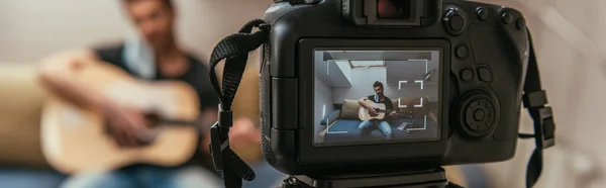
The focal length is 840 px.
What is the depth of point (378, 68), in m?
0.421
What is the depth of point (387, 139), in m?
0.426
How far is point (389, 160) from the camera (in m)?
0.428
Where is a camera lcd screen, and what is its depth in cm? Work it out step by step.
Pixel: (376, 96)
Edges: (314, 99), (439, 91)
Size in the image = sqrt((439 - 314)^2 + (99 - 91)^2) = 125 px
True size: about 6.3 cm
Depth = focal length * true size / size in the image = 840 * 6.3 / 125 = 42.3 cm
